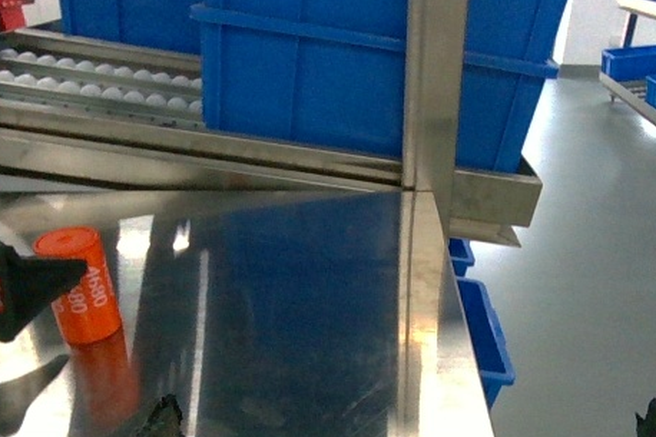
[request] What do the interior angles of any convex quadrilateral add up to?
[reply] They add up to 360 degrees.
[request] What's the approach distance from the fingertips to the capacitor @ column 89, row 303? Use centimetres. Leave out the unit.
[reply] 29.9
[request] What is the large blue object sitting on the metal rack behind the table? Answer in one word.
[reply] Bin
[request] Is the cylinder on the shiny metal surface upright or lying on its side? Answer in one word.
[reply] Upright
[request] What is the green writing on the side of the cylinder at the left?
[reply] The writing is white, not green.
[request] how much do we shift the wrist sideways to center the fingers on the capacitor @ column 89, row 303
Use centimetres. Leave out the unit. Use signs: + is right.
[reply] -22.1
